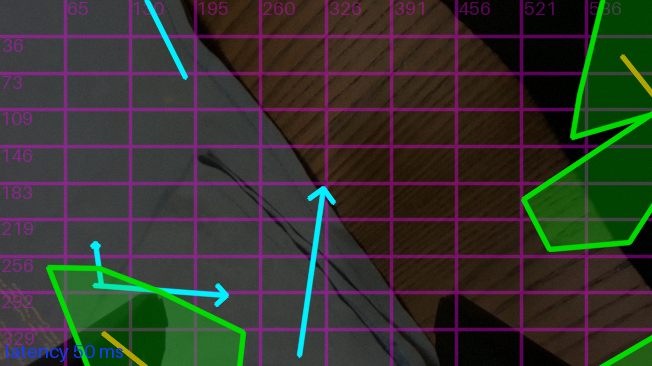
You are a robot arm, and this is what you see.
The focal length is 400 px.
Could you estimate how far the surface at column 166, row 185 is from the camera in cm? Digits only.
21.4
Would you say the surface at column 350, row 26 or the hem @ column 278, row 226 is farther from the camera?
hem @ column 278, row 226
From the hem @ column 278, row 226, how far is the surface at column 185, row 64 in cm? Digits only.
9.4
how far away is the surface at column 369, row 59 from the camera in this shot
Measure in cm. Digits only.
16.9
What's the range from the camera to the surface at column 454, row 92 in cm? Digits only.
16.5
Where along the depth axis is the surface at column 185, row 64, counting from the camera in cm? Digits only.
19.1
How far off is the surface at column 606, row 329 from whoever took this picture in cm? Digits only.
17.6
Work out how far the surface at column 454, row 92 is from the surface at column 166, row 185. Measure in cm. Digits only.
15.5
